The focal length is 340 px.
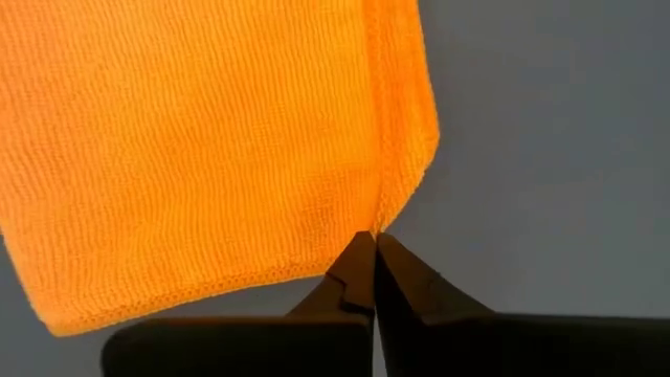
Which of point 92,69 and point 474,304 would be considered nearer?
point 474,304

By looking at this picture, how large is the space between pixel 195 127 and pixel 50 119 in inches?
1.72

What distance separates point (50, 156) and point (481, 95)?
0.494ft

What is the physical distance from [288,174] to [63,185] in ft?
0.239

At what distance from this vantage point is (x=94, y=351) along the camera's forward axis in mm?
132

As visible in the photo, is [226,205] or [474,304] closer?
[474,304]

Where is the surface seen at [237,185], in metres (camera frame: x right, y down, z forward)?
(-0.035, -0.001, 0.119)

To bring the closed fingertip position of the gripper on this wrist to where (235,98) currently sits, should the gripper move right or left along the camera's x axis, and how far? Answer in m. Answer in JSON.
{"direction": "left", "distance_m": 0.045}

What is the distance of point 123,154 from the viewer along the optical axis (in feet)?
0.366

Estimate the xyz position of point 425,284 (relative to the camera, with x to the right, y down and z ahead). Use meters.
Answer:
(0.018, 0.019, 0.070)

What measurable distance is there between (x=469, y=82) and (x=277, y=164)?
78mm

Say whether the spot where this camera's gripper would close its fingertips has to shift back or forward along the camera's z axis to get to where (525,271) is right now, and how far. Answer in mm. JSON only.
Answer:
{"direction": "forward", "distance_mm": 32}

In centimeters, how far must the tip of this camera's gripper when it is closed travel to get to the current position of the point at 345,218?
1.9

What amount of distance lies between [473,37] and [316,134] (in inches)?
2.72

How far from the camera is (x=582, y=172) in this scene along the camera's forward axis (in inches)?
5.37

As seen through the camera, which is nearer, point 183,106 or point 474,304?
point 474,304

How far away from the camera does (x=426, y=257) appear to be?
0.139m

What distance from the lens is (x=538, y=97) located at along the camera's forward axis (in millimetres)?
131

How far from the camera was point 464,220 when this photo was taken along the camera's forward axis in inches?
5.39

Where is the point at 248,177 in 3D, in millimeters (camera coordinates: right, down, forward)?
(-31, -4, 119)

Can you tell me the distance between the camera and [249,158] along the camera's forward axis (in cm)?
11.9

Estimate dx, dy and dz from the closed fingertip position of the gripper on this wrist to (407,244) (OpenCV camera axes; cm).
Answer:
(1.8, 0.4, 2.9)

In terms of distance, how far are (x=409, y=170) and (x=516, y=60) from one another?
6.0cm

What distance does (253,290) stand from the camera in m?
0.136

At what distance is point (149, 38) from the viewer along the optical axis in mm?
108
